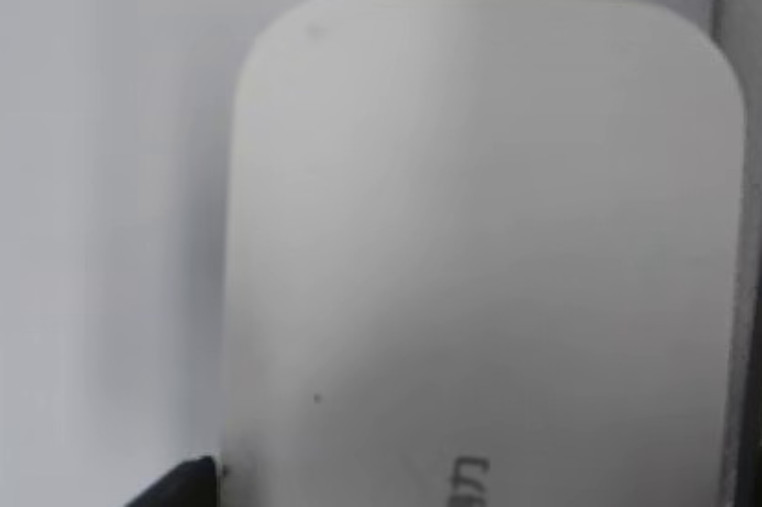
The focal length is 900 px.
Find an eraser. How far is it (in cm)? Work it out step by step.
Position in the image: (481, 381)
Edge pixels: (226, 391), (723, 410)
Span in pixels = √((723 − 226)² + (410 − 391)²) = 497 px
Physical span ≈ 6.0 cm
Distance from the camera = focal length × physical span ÷ span in pixels = 900 × 6.0 ÷ 497 = 10.9 cm
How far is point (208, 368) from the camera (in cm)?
14.8
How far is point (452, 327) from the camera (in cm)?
10.8
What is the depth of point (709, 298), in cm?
10.8
